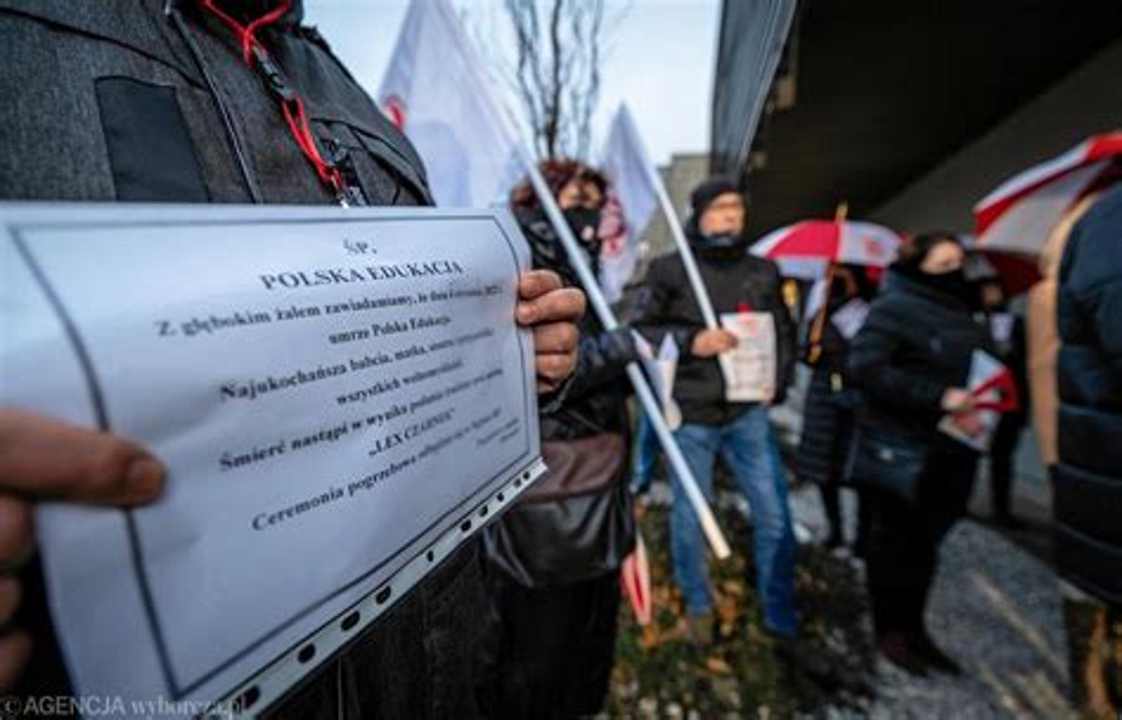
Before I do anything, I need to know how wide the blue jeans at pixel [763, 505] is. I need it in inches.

My estimate is 16.0 inches.

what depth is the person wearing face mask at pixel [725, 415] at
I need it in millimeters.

Somewhere near 2109 millimeters.

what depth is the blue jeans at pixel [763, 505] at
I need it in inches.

It's about 81.4 inches away.

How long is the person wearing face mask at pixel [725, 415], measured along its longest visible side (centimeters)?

It's 167.2 centimeters long.

